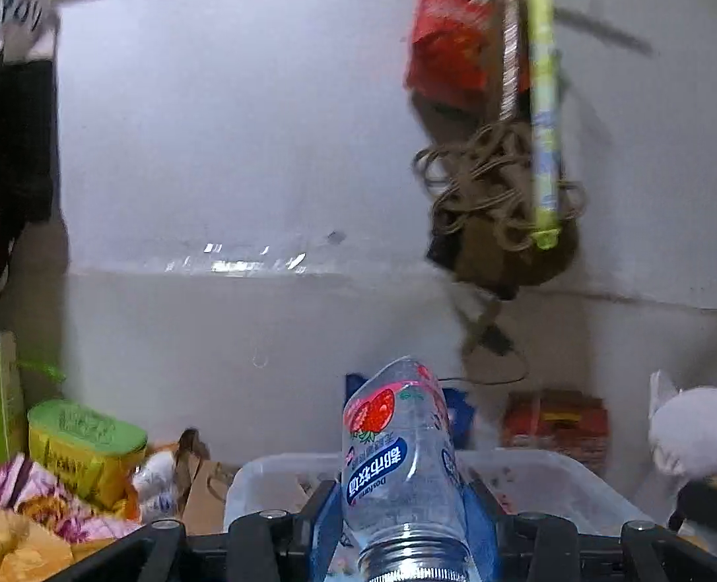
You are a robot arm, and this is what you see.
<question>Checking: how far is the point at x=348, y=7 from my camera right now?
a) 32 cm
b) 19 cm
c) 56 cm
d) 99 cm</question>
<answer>d</answer>
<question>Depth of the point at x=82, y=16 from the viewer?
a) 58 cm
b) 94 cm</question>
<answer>b</answer>
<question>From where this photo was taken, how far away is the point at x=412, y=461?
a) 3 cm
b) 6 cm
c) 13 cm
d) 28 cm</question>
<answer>c</answer>
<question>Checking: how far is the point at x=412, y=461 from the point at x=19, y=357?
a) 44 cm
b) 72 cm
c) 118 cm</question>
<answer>c</answer>
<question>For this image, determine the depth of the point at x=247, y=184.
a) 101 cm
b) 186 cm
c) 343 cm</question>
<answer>a</answer>
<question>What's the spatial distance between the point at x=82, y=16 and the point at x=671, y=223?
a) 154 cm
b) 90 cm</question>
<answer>a</answer>
